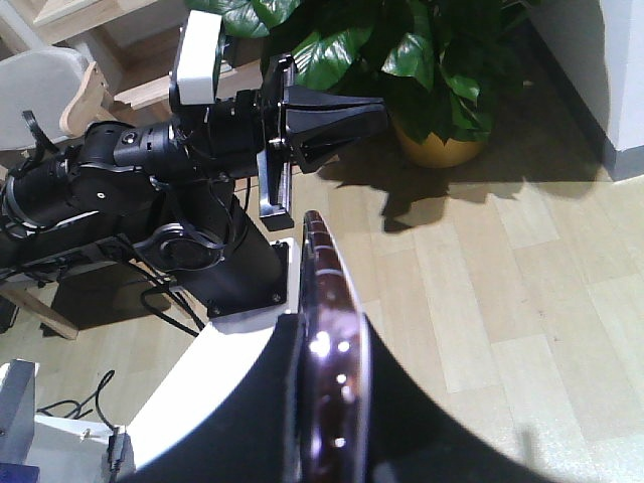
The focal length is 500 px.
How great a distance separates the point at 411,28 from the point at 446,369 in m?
0.797

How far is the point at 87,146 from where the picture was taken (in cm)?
37.9

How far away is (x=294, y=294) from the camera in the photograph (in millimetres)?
558

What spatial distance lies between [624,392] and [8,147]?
1743mm

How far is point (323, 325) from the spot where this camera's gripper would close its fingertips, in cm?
3.0

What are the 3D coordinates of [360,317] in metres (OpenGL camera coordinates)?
(0.008, -0.017, -0.097)

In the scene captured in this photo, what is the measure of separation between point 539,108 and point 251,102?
4.910ft

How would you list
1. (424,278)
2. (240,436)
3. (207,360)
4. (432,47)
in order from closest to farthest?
(240,436)
(207,360)
(432,47)
(424,278)

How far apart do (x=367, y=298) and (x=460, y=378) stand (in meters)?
0.336

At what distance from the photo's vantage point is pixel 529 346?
46.78 inches

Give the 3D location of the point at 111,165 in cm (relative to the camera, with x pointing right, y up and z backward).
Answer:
(-15.6, 4.8, -36.9)

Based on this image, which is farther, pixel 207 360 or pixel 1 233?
pixel 207 360

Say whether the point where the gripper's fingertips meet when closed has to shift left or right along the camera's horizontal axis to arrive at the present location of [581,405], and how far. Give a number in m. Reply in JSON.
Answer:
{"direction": "right", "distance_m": 0.559}

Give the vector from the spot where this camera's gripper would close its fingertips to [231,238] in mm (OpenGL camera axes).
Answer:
(-67, 24, -251)

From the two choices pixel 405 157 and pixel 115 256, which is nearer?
pixel 115 256

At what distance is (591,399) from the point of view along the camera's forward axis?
3.542 feet

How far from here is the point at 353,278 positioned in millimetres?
1466

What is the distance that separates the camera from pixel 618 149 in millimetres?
1299

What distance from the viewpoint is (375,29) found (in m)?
1.068

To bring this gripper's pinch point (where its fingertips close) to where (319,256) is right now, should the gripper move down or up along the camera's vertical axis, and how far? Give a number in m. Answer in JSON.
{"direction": "up", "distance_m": 0.024}

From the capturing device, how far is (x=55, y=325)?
162.6cm

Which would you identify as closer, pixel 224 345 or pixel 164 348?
pixel 224 345

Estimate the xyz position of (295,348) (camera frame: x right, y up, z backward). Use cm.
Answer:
(-0.5, -2.2, -9.4)

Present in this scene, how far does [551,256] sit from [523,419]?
1.421 feet

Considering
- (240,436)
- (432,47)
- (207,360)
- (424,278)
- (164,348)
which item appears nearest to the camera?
(240,436)

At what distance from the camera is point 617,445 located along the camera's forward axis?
101.2cm

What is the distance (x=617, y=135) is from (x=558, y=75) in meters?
0.382
